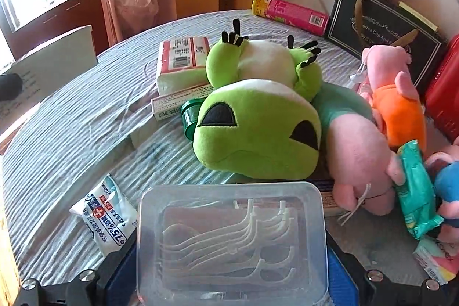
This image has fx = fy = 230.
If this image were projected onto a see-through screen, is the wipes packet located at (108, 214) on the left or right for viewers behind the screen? right
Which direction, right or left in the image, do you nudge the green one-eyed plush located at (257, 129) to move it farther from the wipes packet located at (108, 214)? right
